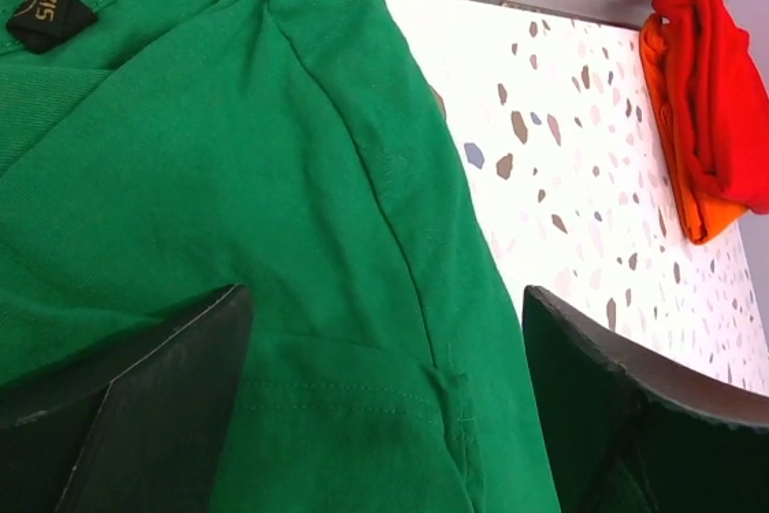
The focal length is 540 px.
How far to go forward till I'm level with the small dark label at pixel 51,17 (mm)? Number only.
35

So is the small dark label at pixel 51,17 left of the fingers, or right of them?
left

